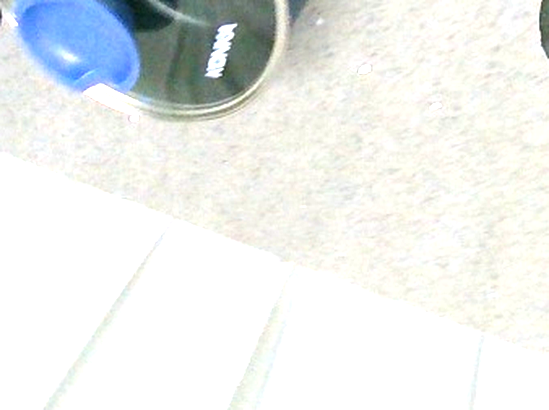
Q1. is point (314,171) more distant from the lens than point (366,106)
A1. yes

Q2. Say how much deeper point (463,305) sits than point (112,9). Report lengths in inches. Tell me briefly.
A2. 12.0 inches, approximately.

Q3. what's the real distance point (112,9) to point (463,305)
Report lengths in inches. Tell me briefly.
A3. That's roughly 17.0 inches.

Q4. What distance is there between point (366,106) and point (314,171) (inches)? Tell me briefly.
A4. Close to 3.6 inches.

